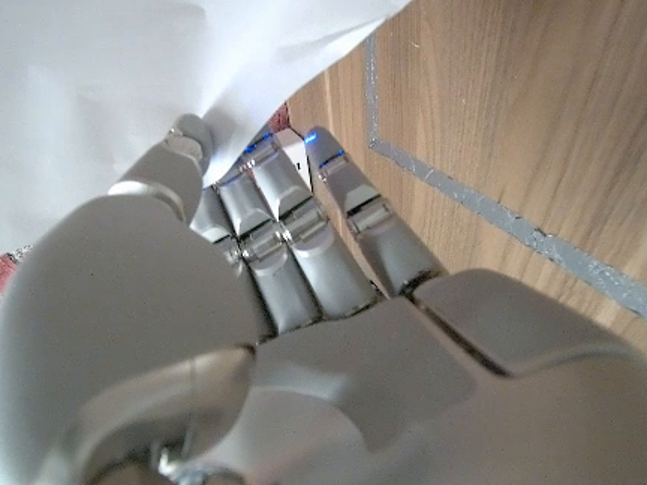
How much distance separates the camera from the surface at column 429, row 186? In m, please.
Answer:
0.343 m, roughly.
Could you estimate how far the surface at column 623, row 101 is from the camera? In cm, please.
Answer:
Depth: 19.3 cm.
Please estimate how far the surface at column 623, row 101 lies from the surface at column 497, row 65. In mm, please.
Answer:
Close to 71 mm.
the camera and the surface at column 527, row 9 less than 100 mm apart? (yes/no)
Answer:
no
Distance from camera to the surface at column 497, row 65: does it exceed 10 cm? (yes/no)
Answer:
yes
